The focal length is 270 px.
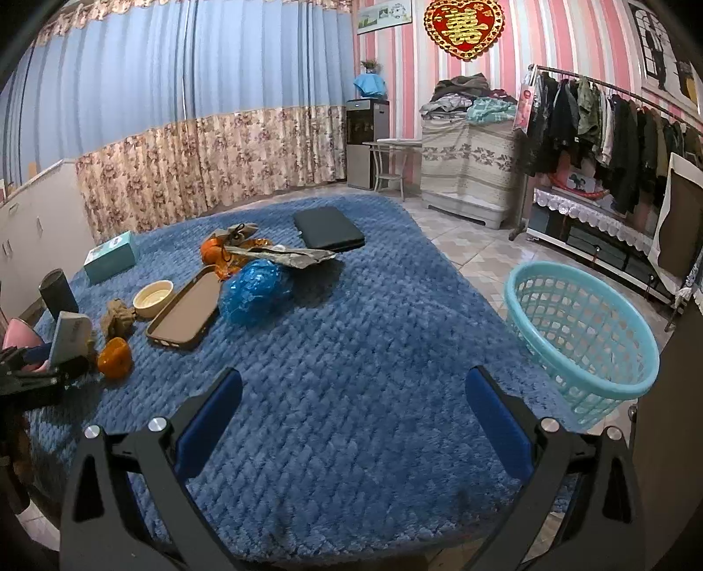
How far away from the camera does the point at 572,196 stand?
1.422 meters

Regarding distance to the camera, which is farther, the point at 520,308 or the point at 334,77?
the point at 334,77

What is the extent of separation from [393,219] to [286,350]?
319mm

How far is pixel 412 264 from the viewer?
0.332 meters

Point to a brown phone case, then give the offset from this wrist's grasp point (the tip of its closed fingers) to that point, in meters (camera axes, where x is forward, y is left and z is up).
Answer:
(187, 312), offset (0.132, 0.186, 0.009)

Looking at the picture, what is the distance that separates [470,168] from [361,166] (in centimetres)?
133.9

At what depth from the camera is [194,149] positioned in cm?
185.4

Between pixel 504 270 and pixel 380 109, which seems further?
pixel 380 109

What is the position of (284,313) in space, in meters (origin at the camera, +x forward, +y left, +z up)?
(0.264, 0.069, -0.026)

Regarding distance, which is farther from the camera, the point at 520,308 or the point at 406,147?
the point at 406,147

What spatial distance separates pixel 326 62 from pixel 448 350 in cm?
322.1

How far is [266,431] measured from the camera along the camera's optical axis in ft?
0.521

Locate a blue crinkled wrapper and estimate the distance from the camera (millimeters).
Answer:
(255,292), 231 millimeters

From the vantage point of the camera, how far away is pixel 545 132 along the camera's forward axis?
115.9cm

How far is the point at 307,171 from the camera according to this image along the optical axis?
275.9 centimetres

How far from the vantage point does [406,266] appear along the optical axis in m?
0.329

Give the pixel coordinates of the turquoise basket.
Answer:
[585, 347]

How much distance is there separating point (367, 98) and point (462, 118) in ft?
3.935

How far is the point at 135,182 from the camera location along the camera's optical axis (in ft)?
5.233

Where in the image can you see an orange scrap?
[115,358]

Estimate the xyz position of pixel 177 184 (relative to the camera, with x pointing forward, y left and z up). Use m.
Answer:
(1.872, 1.533, 0.907)
